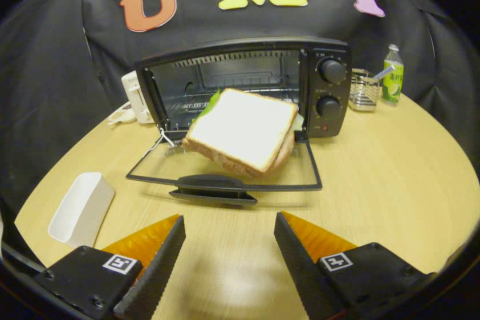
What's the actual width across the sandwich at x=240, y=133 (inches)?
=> 4.5 inches
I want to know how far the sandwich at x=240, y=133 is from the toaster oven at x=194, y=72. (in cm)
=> roughly 32.5 centimeters
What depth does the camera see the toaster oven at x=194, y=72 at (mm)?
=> I'd say 425 millimeters.
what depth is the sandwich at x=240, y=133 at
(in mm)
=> 190 millimeters from the camera.
